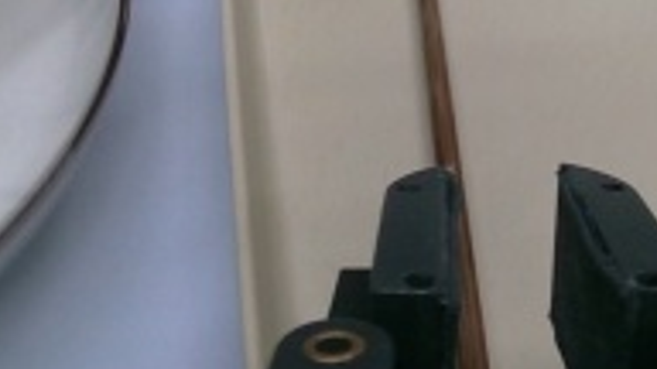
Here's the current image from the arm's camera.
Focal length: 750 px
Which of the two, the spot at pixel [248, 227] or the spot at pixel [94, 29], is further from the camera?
spot at pixel [94, 29]
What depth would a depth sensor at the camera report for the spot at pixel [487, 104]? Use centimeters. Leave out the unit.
17.1
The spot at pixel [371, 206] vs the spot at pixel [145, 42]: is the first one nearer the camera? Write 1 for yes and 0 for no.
1
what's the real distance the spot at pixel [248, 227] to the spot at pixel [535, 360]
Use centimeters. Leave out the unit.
6.0
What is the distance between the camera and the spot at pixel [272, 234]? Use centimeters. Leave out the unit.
15.3
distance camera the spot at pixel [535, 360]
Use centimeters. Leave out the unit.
13.5
